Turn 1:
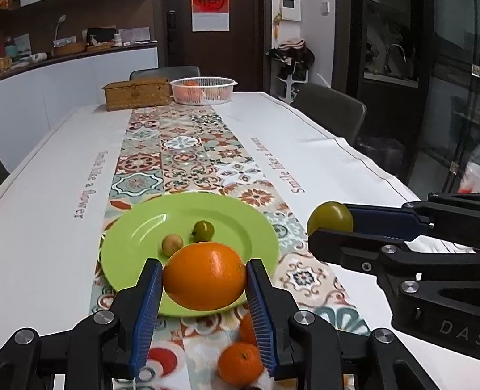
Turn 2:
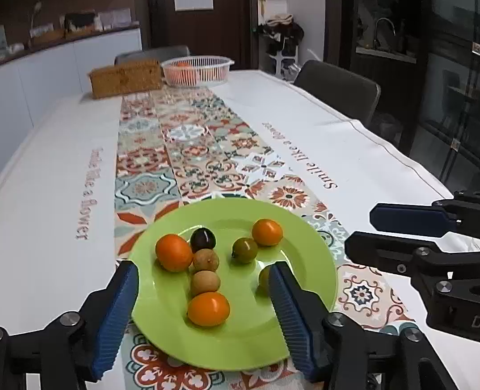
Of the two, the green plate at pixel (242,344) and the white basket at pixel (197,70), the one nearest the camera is the green plate.
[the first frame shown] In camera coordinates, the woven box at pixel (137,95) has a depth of 94 centimeters.
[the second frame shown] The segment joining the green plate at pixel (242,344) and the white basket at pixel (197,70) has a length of 86 centimeters.
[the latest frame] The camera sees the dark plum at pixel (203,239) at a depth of 29 centimeters.
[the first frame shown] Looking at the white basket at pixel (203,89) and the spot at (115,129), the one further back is the white basket at pixel (203,89).
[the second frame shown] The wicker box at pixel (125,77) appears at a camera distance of 82 centimeters.
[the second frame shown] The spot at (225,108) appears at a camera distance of 70 centimeters.
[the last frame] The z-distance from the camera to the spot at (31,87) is 136 centimeters.
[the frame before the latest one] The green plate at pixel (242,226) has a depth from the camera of 37 centimeters.
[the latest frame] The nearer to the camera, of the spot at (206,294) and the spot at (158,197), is the spot at (206,294).
